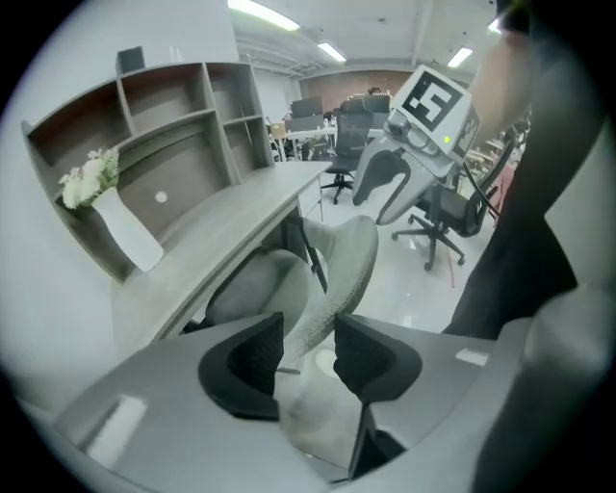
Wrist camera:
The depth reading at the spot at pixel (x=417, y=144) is 129 millimetres.
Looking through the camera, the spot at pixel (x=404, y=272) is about 984 millimetres away.
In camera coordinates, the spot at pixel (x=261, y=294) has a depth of 522 millimetres.
